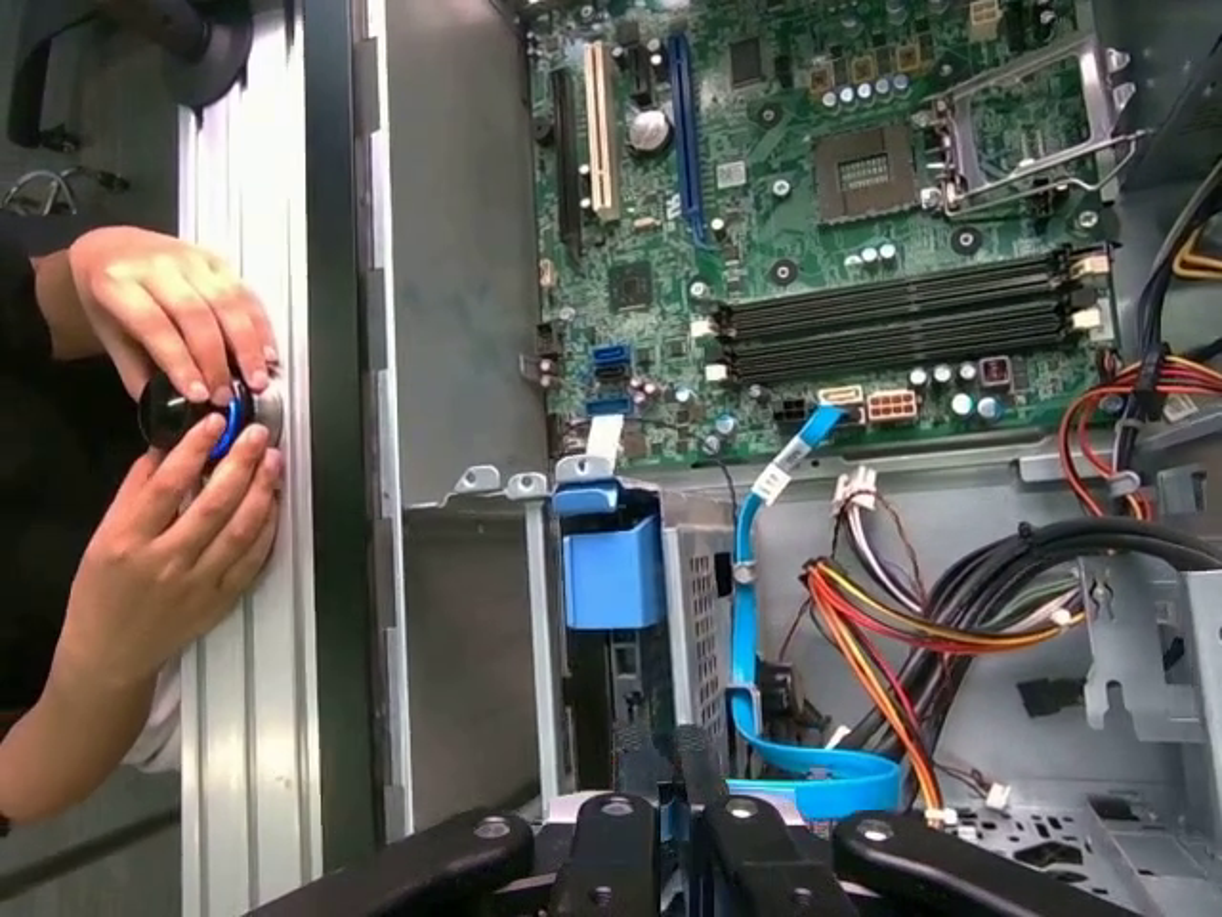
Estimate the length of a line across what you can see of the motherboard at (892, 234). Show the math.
Physical size ~ 24.9 cm
Edge pixels: (539, 234), (1108, 234)
Size in the image = 1108 - 539 = 569 px
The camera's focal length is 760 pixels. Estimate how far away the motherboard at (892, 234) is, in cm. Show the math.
Distance from the camera = focal length * physical size / size in the image = 760 * 24.9 / 569 = 33.3 cm
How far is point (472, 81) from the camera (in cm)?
34.1
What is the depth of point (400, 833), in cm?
21.3
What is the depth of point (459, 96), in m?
0.328
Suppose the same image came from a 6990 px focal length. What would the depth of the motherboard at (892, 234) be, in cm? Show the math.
Distance from the camera = focal length * physical size / size in the image = 6990 * 24.9 / 569 = 305.9 cm
